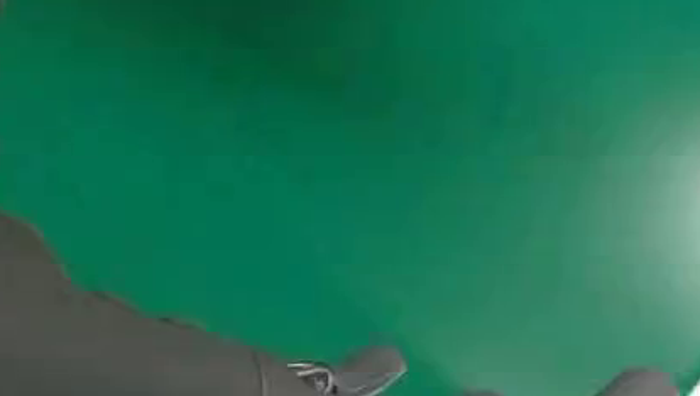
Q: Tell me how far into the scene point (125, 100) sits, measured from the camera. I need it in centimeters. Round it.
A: 33 cm or so.
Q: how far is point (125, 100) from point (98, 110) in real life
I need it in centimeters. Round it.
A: Just about 1 cm.
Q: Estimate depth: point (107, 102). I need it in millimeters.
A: Its depth is about 328 mm.
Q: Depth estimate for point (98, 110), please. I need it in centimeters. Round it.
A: Looks like 33 cm.
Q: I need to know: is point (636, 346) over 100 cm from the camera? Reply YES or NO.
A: NO
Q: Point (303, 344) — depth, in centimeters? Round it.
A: 42 cm.
